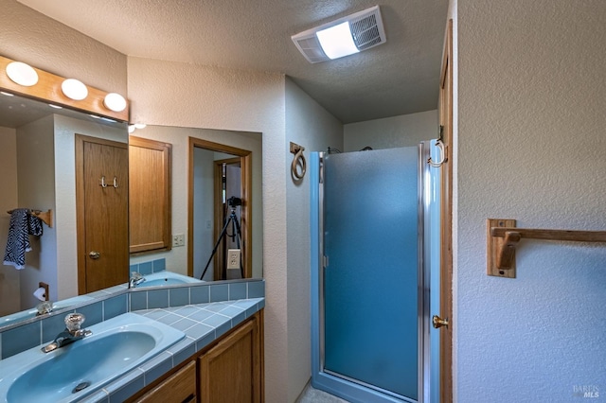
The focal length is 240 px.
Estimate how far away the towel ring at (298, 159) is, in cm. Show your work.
Edges: (297, 143), (299, 182)
True span ≈ 26.7 cm
Span in pixels = √((299 − 297)² + (182 − 143)²) = 39 px
Depth = focal length × true span ÷ span in pixels = 240 × 26.7 ÷ 39 = 164.3 cm
